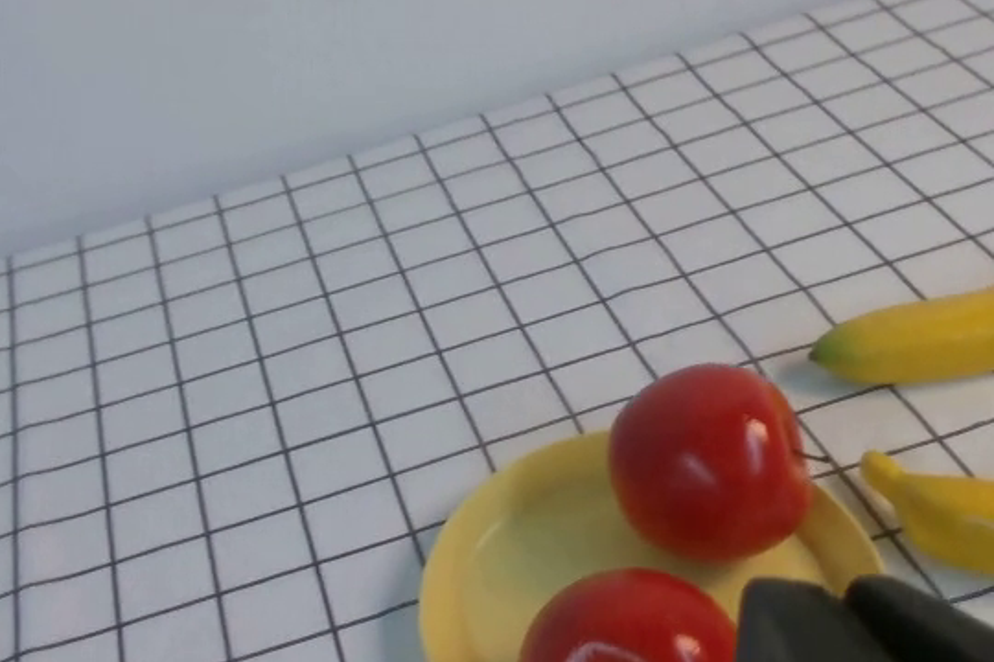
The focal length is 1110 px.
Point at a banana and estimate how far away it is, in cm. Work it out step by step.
Position in the image: (934, 339)
Edge pixels: (898, 306), (912, 382)
Span in pixels = sqrt((912 - 898)^2 + (382 - 306)^2) = 77 px
Physical span: about 3.5 cm
Distance = focal length * physical span / span in pixels = 1110 * 3.5 / 77 = 50.5 cm
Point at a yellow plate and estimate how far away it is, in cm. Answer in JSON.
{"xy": [542, 526], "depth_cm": 49.2}
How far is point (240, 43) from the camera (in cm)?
69.5
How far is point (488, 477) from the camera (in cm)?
52.3
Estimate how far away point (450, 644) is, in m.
0.453
